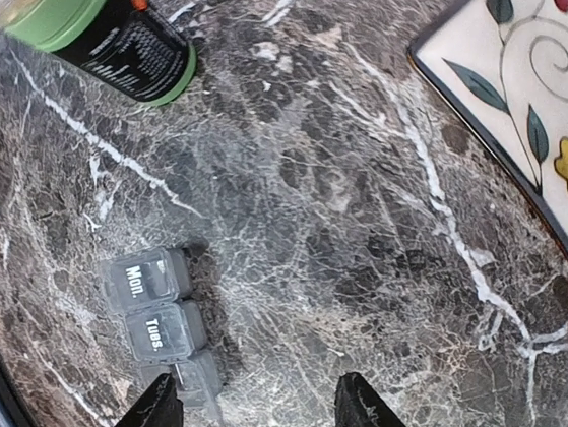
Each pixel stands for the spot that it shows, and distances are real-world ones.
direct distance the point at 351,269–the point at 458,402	9.2 cm
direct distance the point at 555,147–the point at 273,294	16.0 cm
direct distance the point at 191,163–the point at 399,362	15.1 cm
